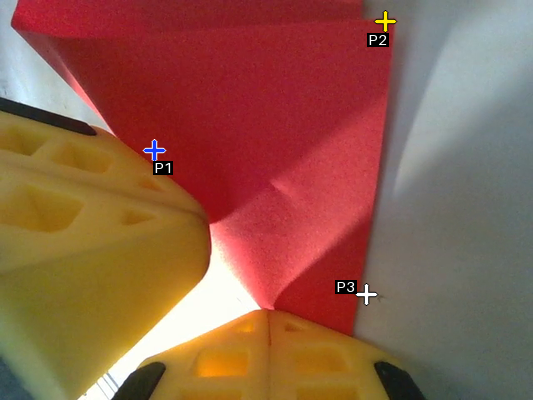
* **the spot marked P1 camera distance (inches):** 3.2
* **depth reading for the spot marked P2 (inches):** 1.9
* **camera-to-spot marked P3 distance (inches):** 2.7
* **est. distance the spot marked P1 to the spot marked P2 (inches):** 2.2
